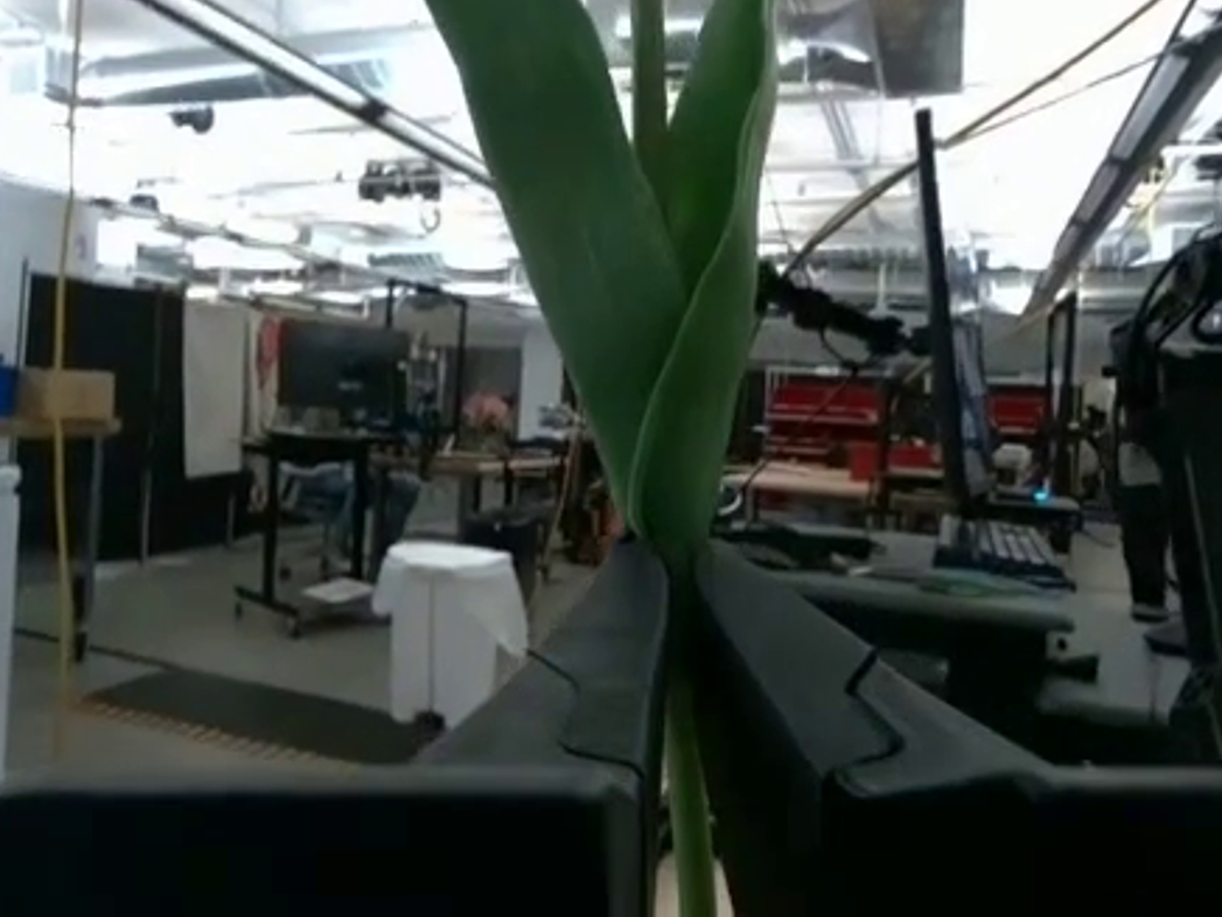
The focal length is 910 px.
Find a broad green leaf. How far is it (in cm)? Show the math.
Position in the image: (581, 211)
Edge pixels: (502, 210), (633, 160)
Size in the image = sqrt((633 - 502)^2 + (210 - 160)^2) = 140 px
Physical size: about 1.6 cm
Distance = focal length * physical size / size in the image = 910 * 1.6 / 140 = 10.4 cm
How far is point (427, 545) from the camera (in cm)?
343.0
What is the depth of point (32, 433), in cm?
324.5
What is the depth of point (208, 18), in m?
2.88
